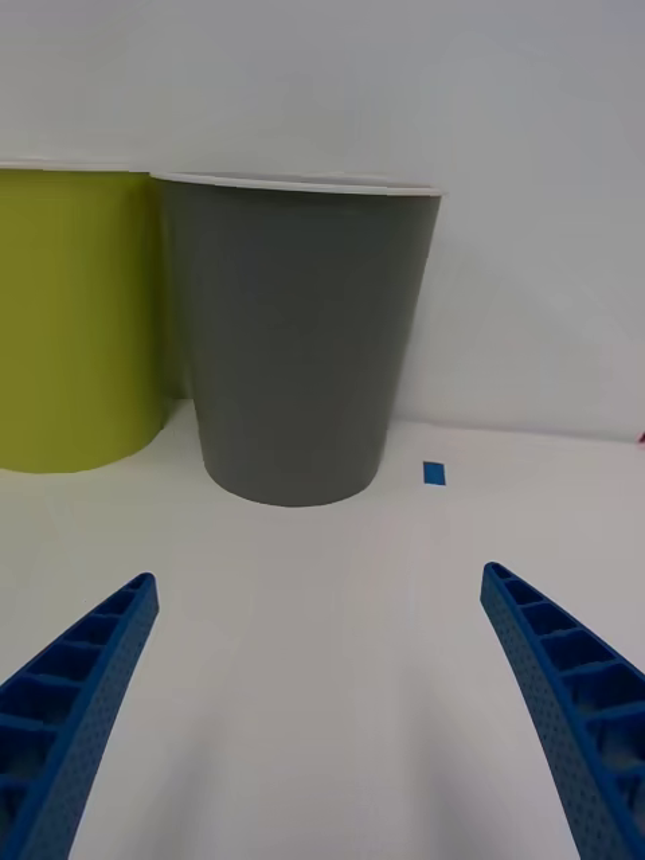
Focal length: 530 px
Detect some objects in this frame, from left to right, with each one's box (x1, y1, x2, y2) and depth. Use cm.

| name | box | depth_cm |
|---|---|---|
| yellow-green cup | [0, 168, 165, 473] | 37.9 |
| gray cup | [157, 173, 439, 507] | 32.1 |

